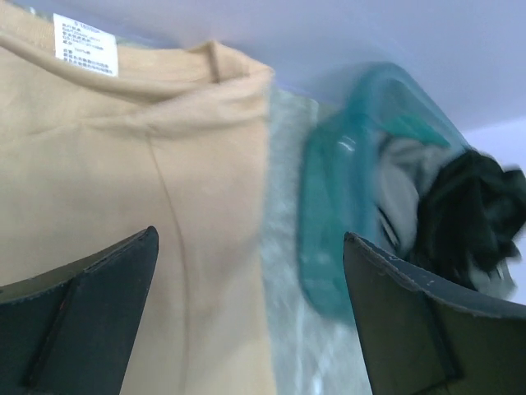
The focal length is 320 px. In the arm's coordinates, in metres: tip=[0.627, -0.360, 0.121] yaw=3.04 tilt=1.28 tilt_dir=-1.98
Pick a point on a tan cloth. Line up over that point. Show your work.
Tan cloth: at (124, 164)
Going straight down, the gripper lands at: (167, 249)
Gap right in the picture ≈ -0.034 m
Gap up in the picture ≈ 0.047 m
Picture right, in the arm's axes = (cos(yaw), sin(yaw)) = (cos(3.04), sin(3.04)) = (-0.995, 0.101)
Picture up, in the arm's axes = (-sin(yaw), cos(yaw)) = (-0.101, -0.995)
Move = gap right · picture right + gap up · picture up = -0.034 · (-0.995, 0.101) + 0.047 · (-0.101, -0.995) = (0.029, -0.050) m
Target = tip + move = (0.627, -0.360) + (0.029, -0.050) = (0.656, -0.410) m
Length of the move = √(0.029² + (-0.050)²) = 0.058 m
Already lined up (within 0.02 m)? 0.058 ≥ 0.02, so no
